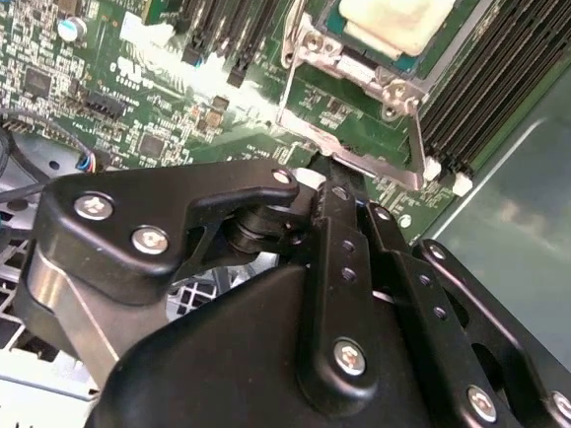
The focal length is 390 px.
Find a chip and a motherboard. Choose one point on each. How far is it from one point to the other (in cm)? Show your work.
Chip: at (37, 83), depth ≈ 18.5 cm
Motherboard: at (171, 60), depth ≈ 18.1 cm
Offset across the image ≈ 6.6 cm
Depth offset = 18.5 - 18.1 = 0.4 cm
Total distance = sqrt(offset across the image^2 + depth offset^2) = sqrt(6.6^2 + 0.4^2) = 6.6 cm
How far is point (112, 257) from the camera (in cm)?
6.3
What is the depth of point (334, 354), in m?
0.06
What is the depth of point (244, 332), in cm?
6.5
